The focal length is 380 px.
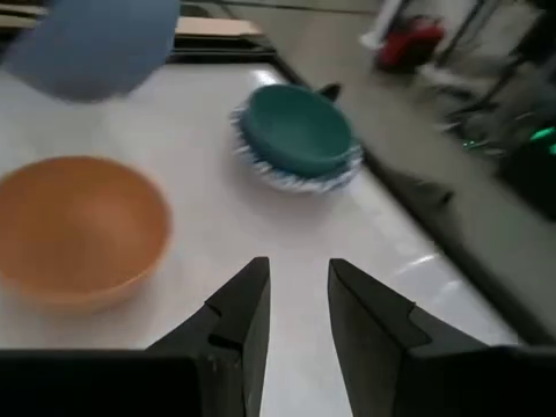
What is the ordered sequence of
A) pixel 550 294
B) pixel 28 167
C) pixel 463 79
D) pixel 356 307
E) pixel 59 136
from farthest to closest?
1. pixel 463 79
2. pixel 550 294
3. pixel 59 136
4. pixel 28 167
5. pixel 356 307

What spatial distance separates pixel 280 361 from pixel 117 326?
0.15m

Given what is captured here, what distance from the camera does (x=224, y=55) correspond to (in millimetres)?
691

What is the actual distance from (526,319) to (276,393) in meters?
0.37

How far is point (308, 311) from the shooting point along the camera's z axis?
0.41 meters

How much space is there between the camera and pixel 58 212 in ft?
1.17

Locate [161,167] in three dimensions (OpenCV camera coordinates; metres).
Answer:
(-0.149, -0.053, 0.472)

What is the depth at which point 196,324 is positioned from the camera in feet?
0.22

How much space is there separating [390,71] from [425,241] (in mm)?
2718

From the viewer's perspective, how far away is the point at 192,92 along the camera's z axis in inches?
23.53

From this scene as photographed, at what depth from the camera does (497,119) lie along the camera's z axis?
2.65m

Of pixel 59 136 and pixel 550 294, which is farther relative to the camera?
pixel 550 294

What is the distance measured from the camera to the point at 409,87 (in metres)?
2.88

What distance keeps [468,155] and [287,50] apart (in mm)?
1404

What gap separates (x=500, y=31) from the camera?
2817 millimetres

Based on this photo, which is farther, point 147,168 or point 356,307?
point 147,168

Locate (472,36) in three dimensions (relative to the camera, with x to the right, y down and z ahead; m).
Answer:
(1.508, -1.341, 2.953)

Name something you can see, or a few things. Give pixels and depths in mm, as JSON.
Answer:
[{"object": "orange bowl", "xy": [74, 227], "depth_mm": 361}]
